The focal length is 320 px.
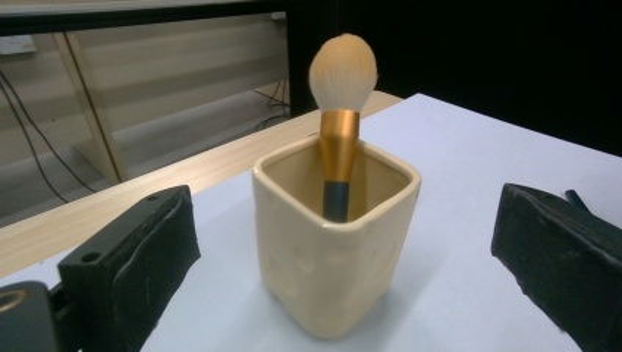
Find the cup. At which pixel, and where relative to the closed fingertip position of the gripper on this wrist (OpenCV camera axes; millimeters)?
(330, 257), offset (0, 34, 47)

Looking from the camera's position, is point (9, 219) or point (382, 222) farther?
point (9, 219)

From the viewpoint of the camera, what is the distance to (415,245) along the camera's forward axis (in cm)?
29.0

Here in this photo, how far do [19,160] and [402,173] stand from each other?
53.90 inches

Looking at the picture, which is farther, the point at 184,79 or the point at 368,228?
the point at 184,79

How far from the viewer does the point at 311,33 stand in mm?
1300

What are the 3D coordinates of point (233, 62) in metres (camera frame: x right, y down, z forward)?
(-0.386, -0.566, 1.579)

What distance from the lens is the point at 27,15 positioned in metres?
0.683

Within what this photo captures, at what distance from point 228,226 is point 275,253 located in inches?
4.49

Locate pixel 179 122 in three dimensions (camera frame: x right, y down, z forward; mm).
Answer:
(-709, -289, 1708)

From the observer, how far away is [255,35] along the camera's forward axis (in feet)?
5.290

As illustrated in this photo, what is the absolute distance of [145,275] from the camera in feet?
0.223

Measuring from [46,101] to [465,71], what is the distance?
4.467 feet

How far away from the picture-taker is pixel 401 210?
0.584 feet

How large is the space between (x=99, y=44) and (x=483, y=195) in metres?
1.317

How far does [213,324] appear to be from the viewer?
21.9 cm

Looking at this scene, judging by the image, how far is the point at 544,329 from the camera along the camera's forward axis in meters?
0.229

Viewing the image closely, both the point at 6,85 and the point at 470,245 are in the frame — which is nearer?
the point at 470,245
